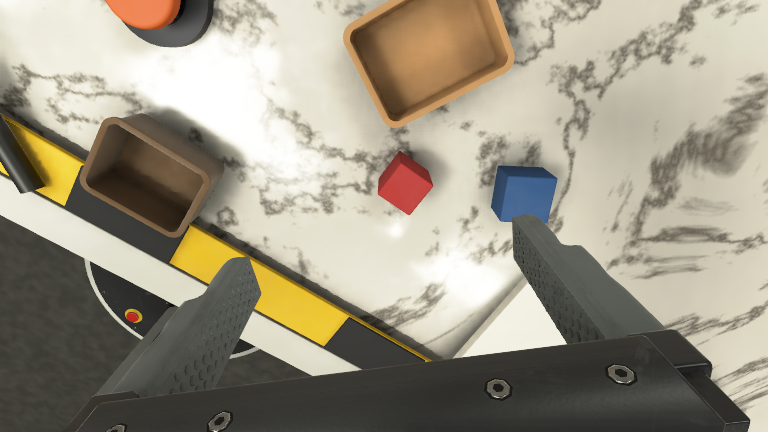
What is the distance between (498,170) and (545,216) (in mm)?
67

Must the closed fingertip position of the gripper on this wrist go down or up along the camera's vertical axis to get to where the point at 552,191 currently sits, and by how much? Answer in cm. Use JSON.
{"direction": "up", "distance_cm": 4.2}

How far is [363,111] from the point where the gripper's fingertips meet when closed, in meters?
0.260

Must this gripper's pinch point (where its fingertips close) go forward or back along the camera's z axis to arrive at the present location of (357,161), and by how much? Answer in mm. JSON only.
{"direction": "forward", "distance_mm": 248}

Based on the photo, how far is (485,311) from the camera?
490 mm

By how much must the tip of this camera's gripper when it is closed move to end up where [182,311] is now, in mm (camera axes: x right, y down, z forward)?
(-67, 15, -34)

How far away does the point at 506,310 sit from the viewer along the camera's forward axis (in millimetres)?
461

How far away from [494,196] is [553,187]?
61 millimetres

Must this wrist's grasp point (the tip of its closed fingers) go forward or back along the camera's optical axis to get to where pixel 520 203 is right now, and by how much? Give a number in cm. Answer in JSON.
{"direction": "forward", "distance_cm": 22.3}

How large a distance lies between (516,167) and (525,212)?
5.0cm

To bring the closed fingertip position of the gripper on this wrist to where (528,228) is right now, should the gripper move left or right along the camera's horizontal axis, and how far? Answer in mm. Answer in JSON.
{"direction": "right", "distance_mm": 56}

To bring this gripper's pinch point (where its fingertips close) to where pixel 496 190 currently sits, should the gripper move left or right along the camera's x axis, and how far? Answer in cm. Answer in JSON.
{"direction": "right", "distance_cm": 12.2}

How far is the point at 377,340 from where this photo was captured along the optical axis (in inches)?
18.95

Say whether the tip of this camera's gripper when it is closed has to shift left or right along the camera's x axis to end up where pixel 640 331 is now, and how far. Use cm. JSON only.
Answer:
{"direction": "right", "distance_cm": 6.1}

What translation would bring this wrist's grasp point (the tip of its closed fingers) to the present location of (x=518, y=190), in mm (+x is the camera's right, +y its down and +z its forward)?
(135, -43, 218)

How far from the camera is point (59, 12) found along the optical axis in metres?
0.357

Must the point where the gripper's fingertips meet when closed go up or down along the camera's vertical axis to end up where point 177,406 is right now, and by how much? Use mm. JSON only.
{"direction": "down", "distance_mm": 20}

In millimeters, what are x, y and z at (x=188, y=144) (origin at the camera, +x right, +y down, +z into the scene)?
(-201, -73, 393)

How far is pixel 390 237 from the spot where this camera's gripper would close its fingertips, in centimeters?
28.4

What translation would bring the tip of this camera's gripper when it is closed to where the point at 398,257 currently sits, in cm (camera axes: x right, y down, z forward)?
(1.9, 3.2, 29.5)
